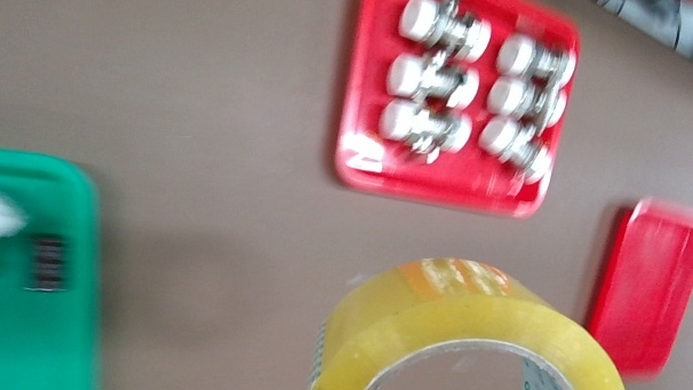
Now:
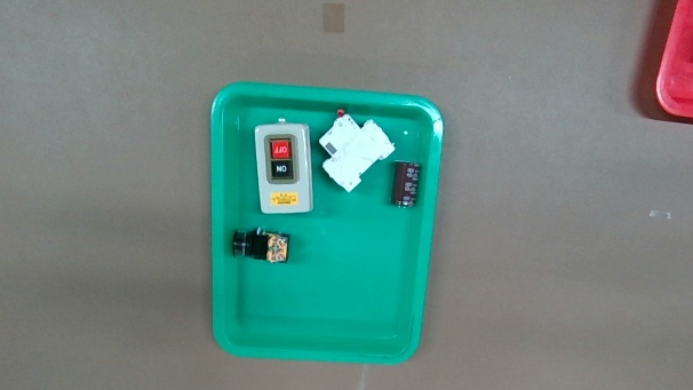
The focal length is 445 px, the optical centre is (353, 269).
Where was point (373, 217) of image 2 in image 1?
[9, 304]
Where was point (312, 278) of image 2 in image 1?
out of view
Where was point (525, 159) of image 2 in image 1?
[212, 228]
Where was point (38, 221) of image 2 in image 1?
out of view
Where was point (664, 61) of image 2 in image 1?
[346, 134]
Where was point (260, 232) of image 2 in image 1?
out of view
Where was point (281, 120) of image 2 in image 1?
out of view
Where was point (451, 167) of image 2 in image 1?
[118, 238]
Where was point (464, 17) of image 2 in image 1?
[117, 61]
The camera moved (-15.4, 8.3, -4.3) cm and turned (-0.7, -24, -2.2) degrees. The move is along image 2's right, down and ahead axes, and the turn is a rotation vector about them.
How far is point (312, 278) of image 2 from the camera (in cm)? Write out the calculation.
In image 1: out of view, so can't triangulate
Depth by eye ≈ 57.4 cm
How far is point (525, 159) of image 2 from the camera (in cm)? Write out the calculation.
In image 1: (212, 228)
Lens distortion: small
With the camera's turn undone = (212, 228) rotated by (0.7, 24, 2.2) degrees = (405, 223)
Parallax in x = 405 − 525 = -120 px
Pixels from centre = 405 − 353 = 52 px
Depth = (focal length × move right − pixels from centre × move ahead) ÷ parallax = (445 × (-15.4) − 52 × (-4.3)) ÷ (-120) = (-6853 − (-223.6)) ÷ (-120) = -6629.4 ÷ (-120) = 55.2 cm
